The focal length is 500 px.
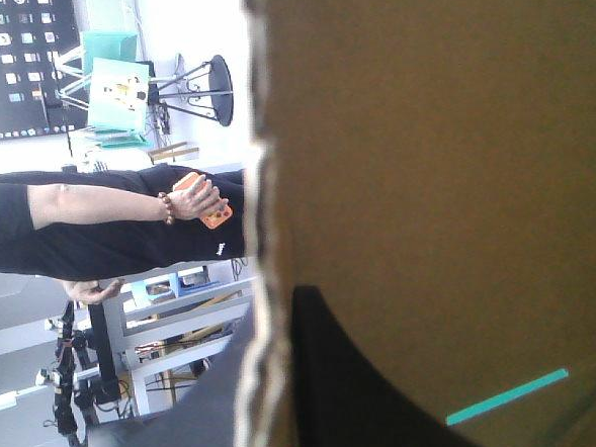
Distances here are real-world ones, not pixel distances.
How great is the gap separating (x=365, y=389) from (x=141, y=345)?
6.979 feet

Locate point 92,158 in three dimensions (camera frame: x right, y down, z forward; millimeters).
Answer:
(-1476, -470, 3552)

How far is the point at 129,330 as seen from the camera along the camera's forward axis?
2040mm

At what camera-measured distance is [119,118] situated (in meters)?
3.449

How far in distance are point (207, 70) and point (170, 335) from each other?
255.0cm

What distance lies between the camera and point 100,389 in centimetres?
192.6

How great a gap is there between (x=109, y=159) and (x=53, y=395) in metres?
2.027

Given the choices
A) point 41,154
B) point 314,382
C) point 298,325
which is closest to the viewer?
point 314,382

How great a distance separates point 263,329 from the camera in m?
0.096

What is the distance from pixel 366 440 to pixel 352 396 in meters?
0.012

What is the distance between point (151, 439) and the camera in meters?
0.063

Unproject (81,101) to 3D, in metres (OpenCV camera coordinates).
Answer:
(-1.617, -0.912, 3.670)

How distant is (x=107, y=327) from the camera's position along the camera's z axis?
1.945m

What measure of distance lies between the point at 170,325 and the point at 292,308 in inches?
82.91

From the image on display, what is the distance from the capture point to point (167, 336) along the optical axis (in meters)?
2.110

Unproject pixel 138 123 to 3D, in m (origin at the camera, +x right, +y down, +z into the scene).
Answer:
(-1.132, -0.707, 3.488)

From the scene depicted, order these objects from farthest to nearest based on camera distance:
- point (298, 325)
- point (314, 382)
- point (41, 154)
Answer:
point (41, 154)
point (298, 325)
point (314, 382)

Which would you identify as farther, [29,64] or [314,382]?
[29,64]

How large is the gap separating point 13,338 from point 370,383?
221.71 inches

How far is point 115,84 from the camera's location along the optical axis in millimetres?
3421

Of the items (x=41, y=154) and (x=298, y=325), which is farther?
(x=41, y=154)

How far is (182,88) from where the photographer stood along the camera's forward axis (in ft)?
14.970
